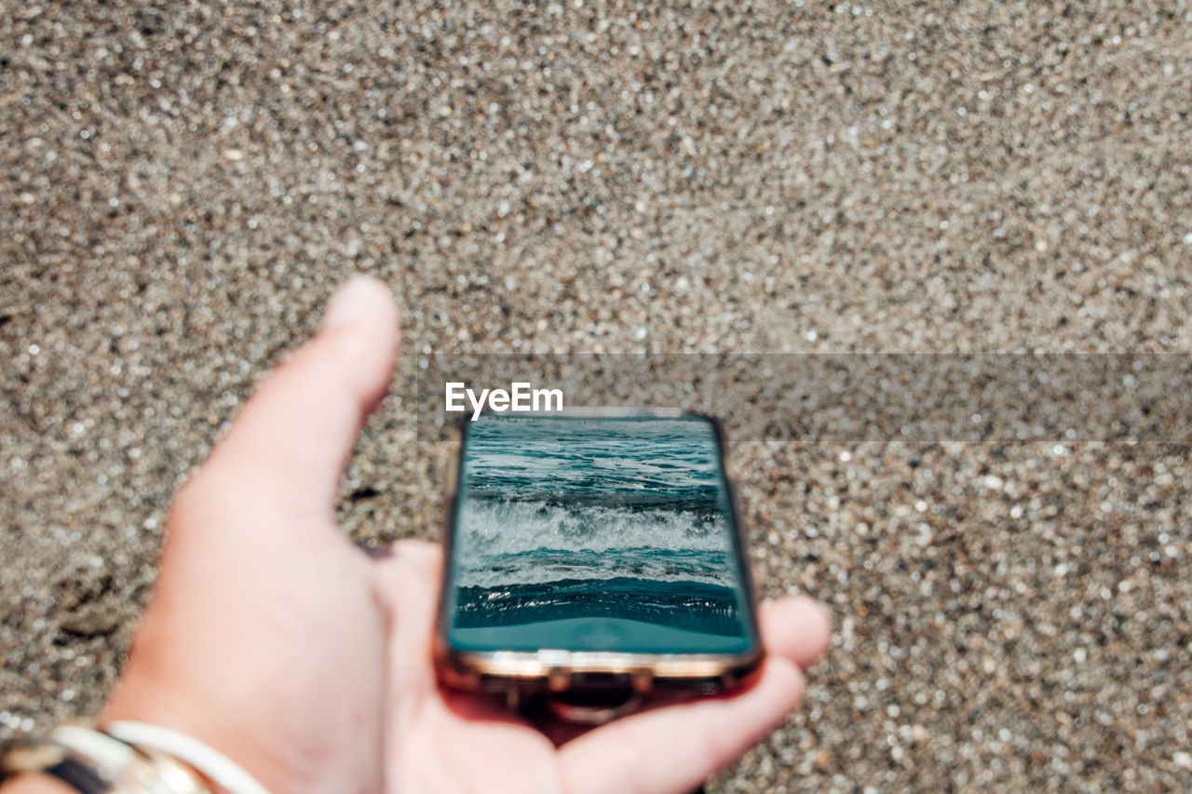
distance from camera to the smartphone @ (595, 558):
0.30 m
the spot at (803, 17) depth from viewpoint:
0.44 m
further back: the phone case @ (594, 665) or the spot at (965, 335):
The spot at (965, 335)
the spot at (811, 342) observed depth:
0.39 m
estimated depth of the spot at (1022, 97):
0.43 m
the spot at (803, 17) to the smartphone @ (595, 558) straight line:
0.25 m
